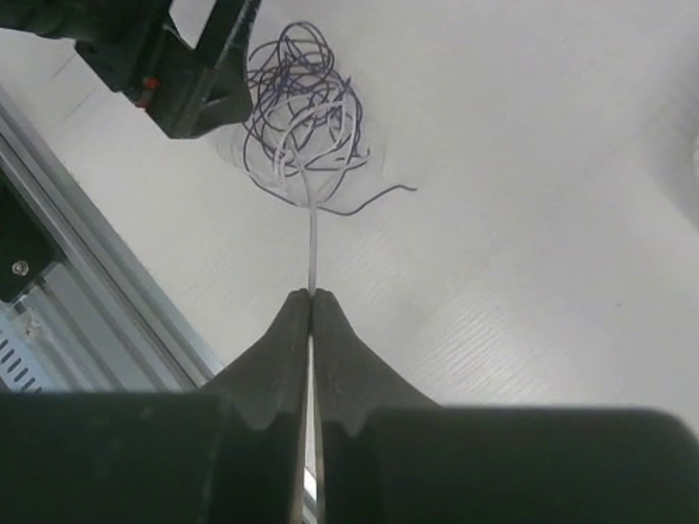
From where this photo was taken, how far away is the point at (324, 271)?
~43.9 cm
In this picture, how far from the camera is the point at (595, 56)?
~42.3 cm
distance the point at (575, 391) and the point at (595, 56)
~25.2 cm
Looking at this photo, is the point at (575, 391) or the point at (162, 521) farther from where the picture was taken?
the point at (575, 391)
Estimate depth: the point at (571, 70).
~42.4 cm
